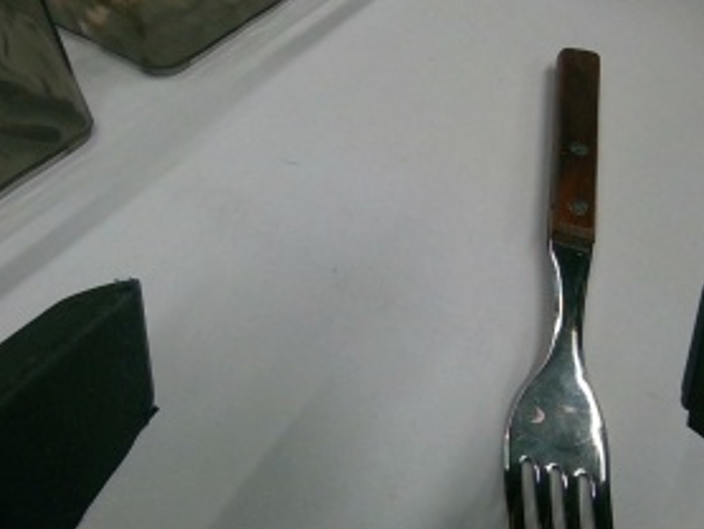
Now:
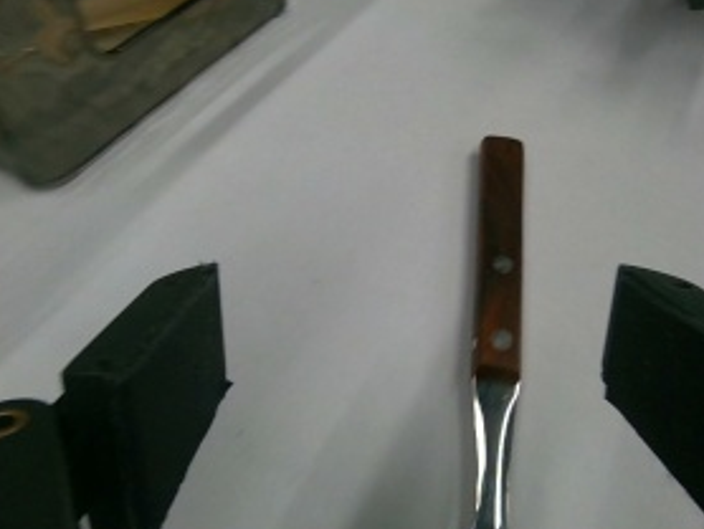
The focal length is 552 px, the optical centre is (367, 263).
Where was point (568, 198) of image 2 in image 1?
[642, 108]
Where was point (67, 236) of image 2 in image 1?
[180, 113]
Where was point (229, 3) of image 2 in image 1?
out of view
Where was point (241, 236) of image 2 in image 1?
[335, 121]
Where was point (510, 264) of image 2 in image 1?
[586, 149]
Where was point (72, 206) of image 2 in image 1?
[184, 90]
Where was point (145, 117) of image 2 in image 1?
[247, 25]
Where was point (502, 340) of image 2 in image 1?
[578, 206]
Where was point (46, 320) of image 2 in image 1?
[165, 174]
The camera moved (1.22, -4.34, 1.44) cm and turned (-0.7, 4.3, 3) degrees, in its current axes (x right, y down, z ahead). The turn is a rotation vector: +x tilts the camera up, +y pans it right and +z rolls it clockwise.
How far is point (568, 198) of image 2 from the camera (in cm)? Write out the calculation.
Match in image 1: (642, 108)
Lens distortion: small
Corrected for the turn = (642, 108) rotated by (0.7, -4.3, -3) degrees = (585, 93)
Disparity in y = 93 - 198 = -105 px
Pixels from centre = 93 - 263 = -170 px
Depth = (focal length * move down - pixels from centre * move ahead) / disparity = (552 * (-4.34) - (-170) * 1.44) / (-105) = (-2395.68 - (-244.8)) / (-105) = -2150.88 / (-105) = 20.5 cm
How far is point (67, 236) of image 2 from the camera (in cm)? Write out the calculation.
Match in image 1: (180, 113)
Lens distortion: small
Corrected for the turn = (180, 113) rotated by (0.7, -4.3, -3) degrees = (124, 113)
Disparity in y = 113 - 236 = -123 px
Pixels from centre = 113 - 263 = -150 px
Depth = (focal length * move down - pixels from centre * move ahead) / disparity = (552 * (-4.34) - (-150) * 1.44) / (-123) = (-2395.68 - (-216)) / (-123) = -2179.68 / (-123) = 17.7 cm
